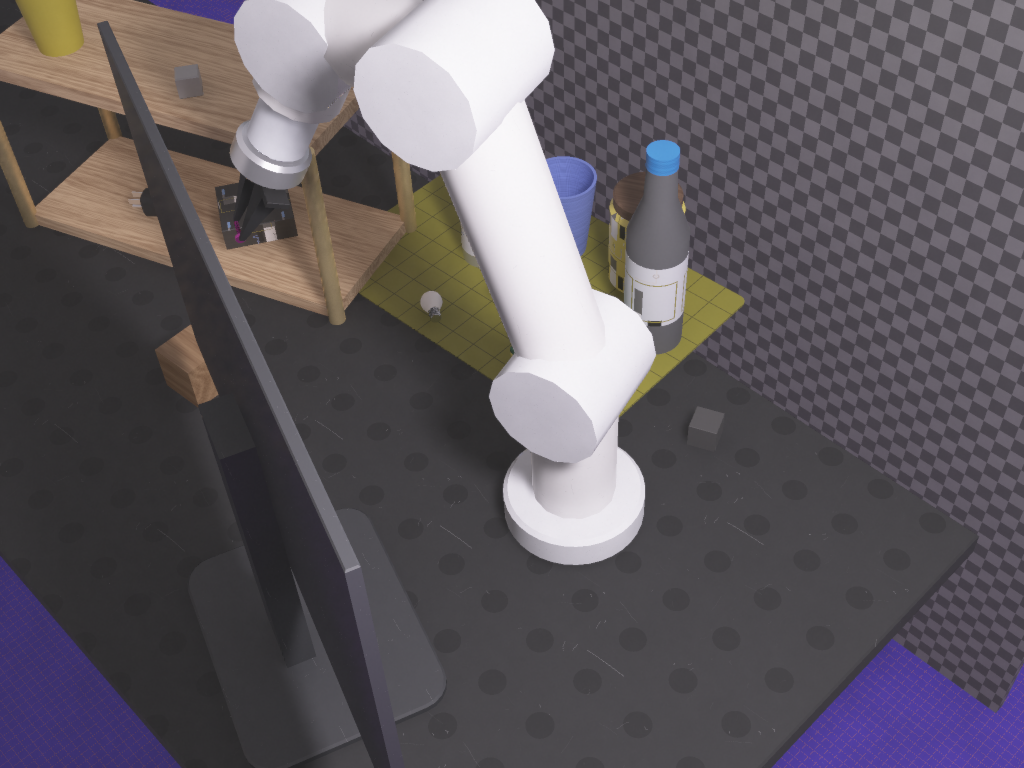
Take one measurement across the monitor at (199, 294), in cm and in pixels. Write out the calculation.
Physical size ≈ 57.5 cm
Edge pixels: (106, 21), (354, 742)
Size in pixels = sqrt((354 - 106)^2 + (742 - 21)^2) = 762 px
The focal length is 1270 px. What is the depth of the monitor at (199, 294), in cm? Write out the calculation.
Distance from the camera = focal length * physical size / size in pixels = 1270 * 57.5 / 762 = 95.8 cm
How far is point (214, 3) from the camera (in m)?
3.27
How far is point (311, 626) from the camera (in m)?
1.07
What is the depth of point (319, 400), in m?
1.26
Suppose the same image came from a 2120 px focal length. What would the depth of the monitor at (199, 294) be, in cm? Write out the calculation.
Distance from the camera = focal length * physical size / size in pixels = 2120 * 57.5 / 762 = 160.0 cm
